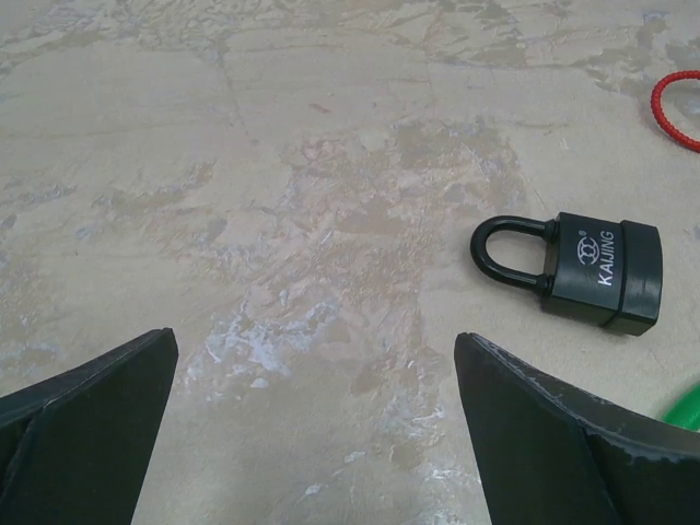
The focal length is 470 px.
Figure out the distance from the fingertips to the black padlock at pixel (596, 287). Roughly is fine.
approx 6 inches
